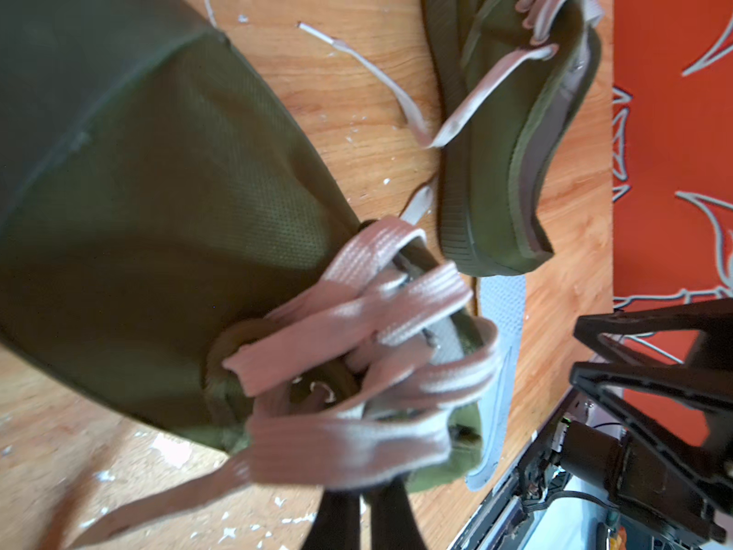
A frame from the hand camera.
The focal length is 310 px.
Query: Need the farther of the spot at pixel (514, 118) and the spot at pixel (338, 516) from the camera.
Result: The spot at pixel (514, 118).
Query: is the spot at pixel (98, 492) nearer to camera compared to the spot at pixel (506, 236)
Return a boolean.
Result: True
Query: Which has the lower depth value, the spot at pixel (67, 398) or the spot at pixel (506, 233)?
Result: The spot at pixel (67, 398).
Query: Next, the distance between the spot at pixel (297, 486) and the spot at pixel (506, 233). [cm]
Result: 17.7 cm.
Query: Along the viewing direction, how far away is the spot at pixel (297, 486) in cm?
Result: 7.5 cm.
